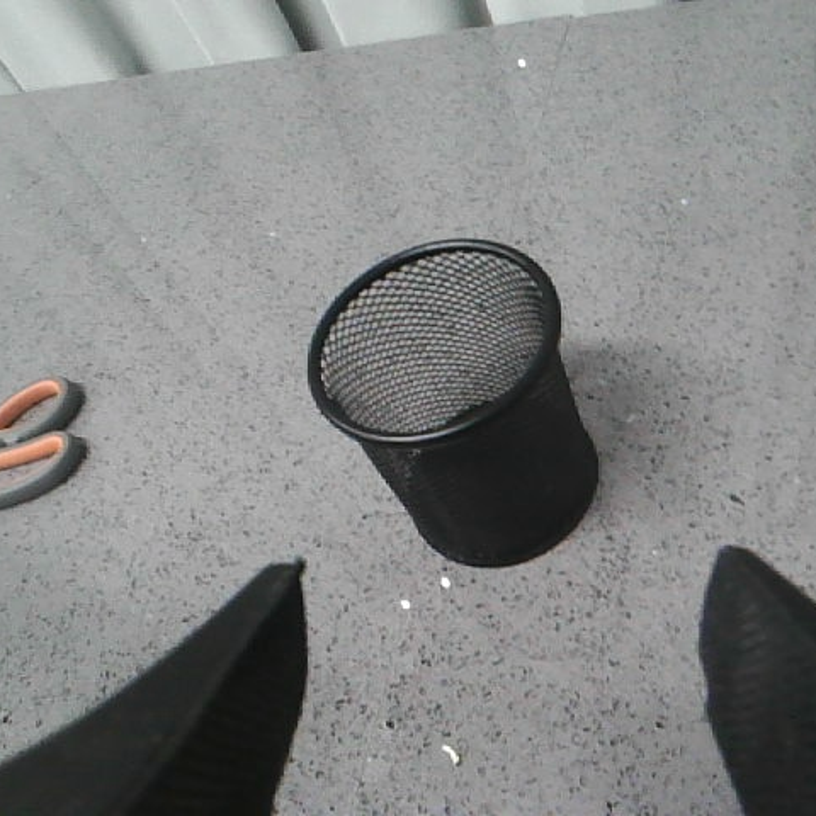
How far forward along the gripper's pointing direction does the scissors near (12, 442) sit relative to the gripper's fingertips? Approx. 30.8 cm.
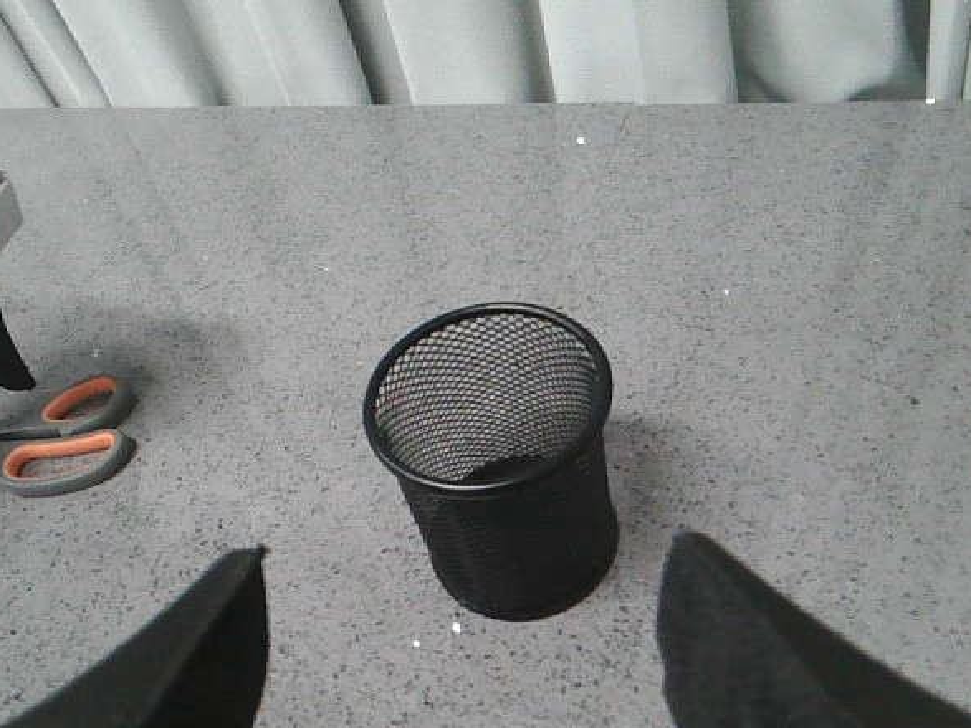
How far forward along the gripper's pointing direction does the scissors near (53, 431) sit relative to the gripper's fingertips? Approx. 31.6 cm.
